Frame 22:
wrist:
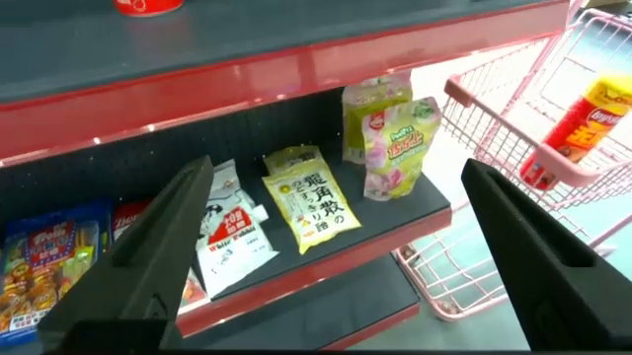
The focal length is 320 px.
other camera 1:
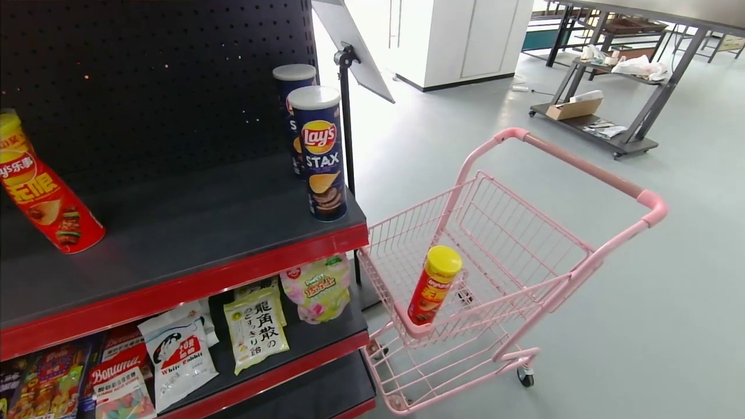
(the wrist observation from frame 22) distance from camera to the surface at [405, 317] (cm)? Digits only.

95.6

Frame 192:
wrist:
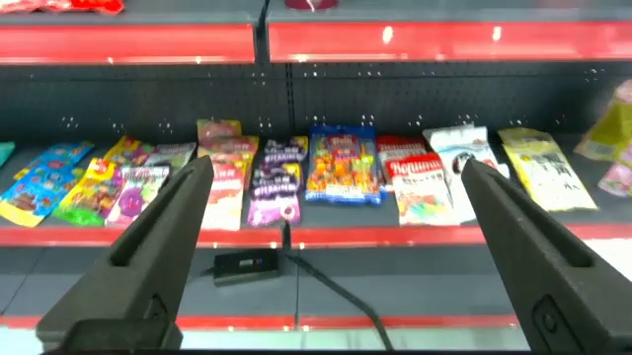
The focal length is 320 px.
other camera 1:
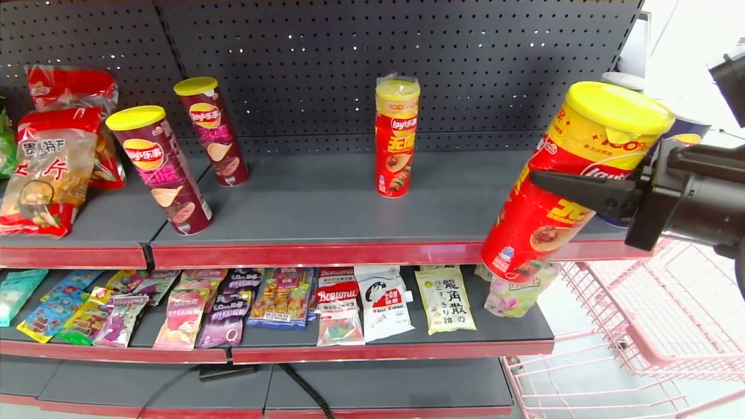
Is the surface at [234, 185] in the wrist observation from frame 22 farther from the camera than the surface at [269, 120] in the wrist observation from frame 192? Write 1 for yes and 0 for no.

0

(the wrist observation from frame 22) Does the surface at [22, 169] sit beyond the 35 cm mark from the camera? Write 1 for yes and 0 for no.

1

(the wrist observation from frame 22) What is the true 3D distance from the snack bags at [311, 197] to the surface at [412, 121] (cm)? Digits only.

24.3

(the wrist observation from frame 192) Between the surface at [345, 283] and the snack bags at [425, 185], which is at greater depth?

surface at [345, 283]

